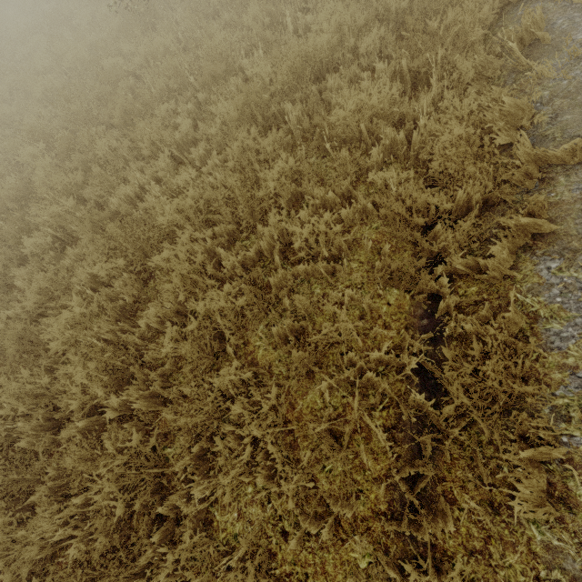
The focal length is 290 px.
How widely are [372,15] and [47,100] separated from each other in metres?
7.73

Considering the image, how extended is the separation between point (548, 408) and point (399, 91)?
391 centimetres

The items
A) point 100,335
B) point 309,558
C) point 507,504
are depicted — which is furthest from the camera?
point 100,335

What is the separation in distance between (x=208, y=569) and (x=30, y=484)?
7.59 ft

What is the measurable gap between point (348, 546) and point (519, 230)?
293cm

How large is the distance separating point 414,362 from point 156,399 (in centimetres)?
265

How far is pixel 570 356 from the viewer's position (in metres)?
2.07

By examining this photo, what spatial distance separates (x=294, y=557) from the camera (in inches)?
90.4

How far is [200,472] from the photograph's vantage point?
2.64 meters

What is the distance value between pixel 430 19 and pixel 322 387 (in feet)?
17.7

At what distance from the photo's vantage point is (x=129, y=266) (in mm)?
3984

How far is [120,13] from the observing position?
8.20 metres

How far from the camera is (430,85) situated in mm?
4031

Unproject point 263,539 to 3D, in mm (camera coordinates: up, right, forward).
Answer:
(-2055, -229, 2404)

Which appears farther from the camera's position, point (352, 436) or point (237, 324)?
point (237, 324)

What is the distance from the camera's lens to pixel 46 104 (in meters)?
7.14

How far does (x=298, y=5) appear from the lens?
5.15 metres

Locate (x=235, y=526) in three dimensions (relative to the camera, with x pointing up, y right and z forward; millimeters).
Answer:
(-2023, -481, 2504)

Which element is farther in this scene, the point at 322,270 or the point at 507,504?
the point at 322,270

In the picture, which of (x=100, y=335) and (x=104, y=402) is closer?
(x=104, y=402)

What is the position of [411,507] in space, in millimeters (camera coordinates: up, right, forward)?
(-1559, 866, 2092)

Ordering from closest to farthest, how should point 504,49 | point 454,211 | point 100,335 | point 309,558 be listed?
1. point 309,558
2. point 454,211
3. point 100,335
4. point 504,49

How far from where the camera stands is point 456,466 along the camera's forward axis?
7.32 ft
